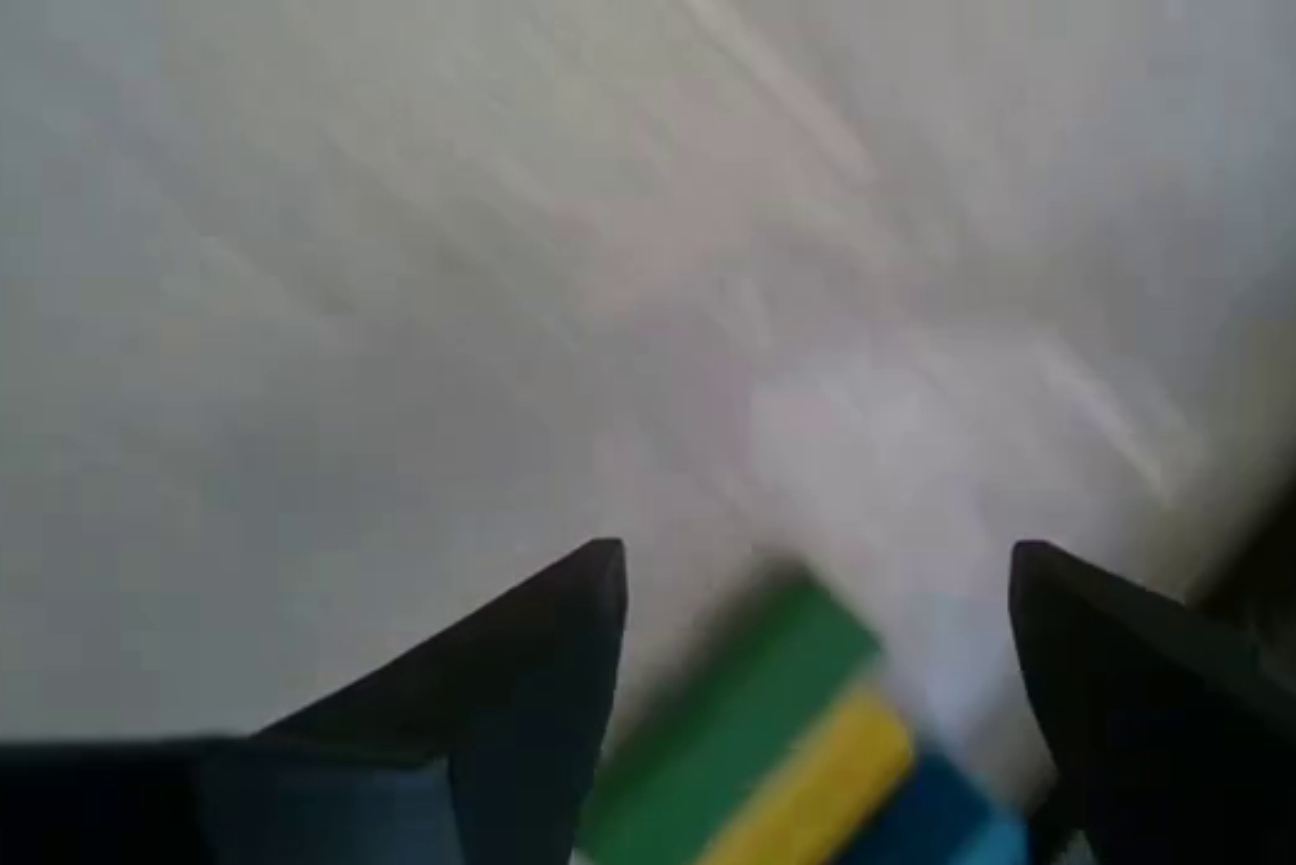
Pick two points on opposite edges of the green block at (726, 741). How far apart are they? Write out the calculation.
Actual span ≈ 2.6 cm
Edges: (678, 698), (764, 776)
Apparent span = √((764 − 678)² + (776 − 698)²) = 116 px
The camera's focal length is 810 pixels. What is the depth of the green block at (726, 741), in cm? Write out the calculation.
Depth = focal length × actual span ÷ apparent span = 810 × 2.6 ÷ 116 = 18.2 cm
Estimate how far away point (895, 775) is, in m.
0.192
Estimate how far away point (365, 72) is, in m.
0.146
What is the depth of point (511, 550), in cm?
17.2
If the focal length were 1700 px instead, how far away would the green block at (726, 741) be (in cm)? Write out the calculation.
Depth = focal length × actual span ÷ apparent span = 1700 × 2.6 ÷ 116 = 38.1 cm
